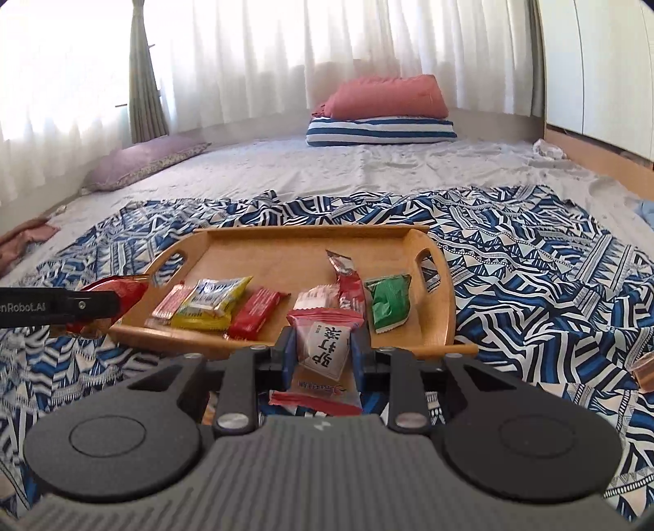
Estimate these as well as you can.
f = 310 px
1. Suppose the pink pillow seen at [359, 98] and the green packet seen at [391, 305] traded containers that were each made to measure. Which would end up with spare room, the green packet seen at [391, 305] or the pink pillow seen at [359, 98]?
the green packet
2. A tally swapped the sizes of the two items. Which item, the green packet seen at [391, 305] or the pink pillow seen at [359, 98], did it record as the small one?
the pink pillow
